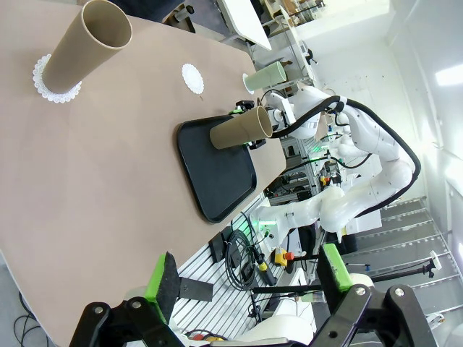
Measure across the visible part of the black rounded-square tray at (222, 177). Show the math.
Actual size: about 26.5 cm
Opposite edges: (201, 119), (234, 208)
Apparent size = sqrt((234 - 201)^2 + (208 - 119)^2) = 95 px
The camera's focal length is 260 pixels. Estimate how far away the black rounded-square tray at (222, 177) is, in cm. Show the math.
Distance from the camera = focal length * actual size / apparent size = 260 * 26.5 / 95 = 72.5 cm
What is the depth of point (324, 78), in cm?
456.2
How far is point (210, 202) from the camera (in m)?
0.661
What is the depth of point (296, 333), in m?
0.393
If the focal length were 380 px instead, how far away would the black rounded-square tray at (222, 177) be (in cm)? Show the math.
Distance from the camera = focal length * actual size / apparent size = 380 * 26.5 / 95 = 106.0 cm
